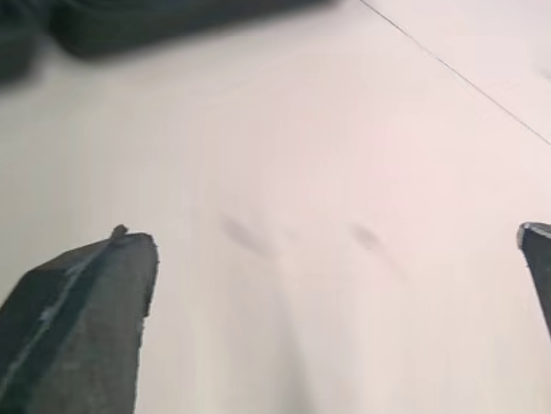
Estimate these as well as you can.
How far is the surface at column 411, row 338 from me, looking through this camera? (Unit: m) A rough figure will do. It's roughly 0.18 m from the lens.
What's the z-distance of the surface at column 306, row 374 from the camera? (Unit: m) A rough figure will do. 0.17 m or so.
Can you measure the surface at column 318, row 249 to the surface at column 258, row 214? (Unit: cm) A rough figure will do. Looks like 3 cm.
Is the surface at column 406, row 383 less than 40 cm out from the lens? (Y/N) Y.
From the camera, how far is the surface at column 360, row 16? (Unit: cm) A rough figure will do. Around 33 cm.
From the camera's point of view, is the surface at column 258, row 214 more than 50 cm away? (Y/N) N.
